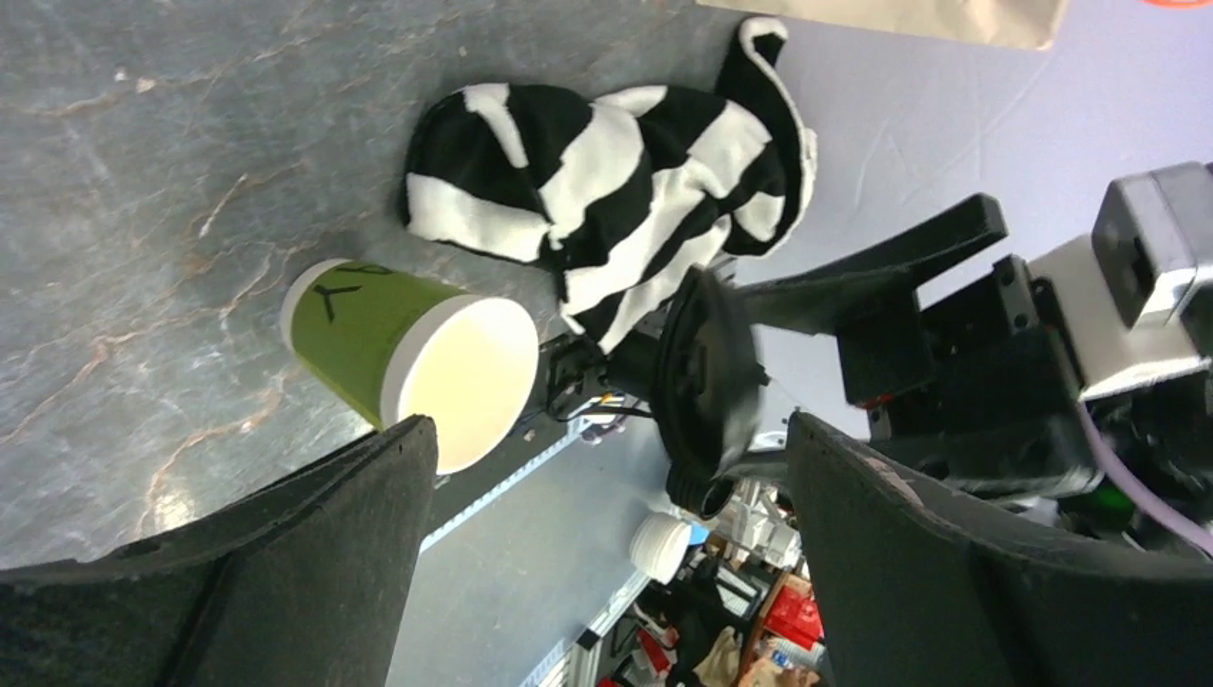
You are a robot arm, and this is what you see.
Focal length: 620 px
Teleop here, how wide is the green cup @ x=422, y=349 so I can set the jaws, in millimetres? 70
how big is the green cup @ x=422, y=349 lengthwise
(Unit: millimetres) 129
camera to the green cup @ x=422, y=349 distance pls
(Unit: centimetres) 25.4
